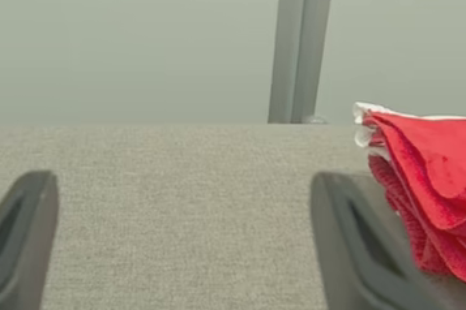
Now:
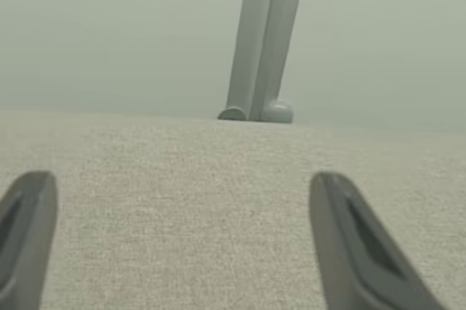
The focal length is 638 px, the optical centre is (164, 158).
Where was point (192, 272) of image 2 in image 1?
[242, 217]
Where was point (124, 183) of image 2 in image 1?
[185, 161]
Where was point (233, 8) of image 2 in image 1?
[268, 32]
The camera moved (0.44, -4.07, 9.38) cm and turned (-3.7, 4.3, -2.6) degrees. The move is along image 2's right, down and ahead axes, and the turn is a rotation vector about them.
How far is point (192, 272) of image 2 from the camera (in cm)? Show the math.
Same point in image 1: (242, 217)
Lens distortion: small
Corrected for the turn = (242, 217) rotated by (3.7, -4.3, 2.6) degrees = (192, 178)
Shift in y = 178 - 272 = -94 px
Pixels from centre = 178 - 158 = 20 px
Depth = (focal length * move down - pixels from centre * move ahead) / shift = (638 * (-4.07) - 20 * 9.38) / (-94) = (-2596.66 - 187.6) / (-94) = -2784.26 / (-94) = 29.6 cm
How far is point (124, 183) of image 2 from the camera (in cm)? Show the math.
Same point in image 1: (185, 161)
Lens distortion: small
Corrected for the turn = (185, 161) rotated by (3.7, -4.3, 2.6) degrees = (138, 120)
Shift in y = 120 - 183 = -63 px
Pixels from centre = 120 - 158 = -38 px
Depth = (focal length * move down - pixels from centre * move ahead) / shift = (638 * (-4.07) - (-38) * 9.38) / (-63) = (-2596.66 - (-356.44)) / (-63) = -2240.22 / (-63) = 35.6 cm
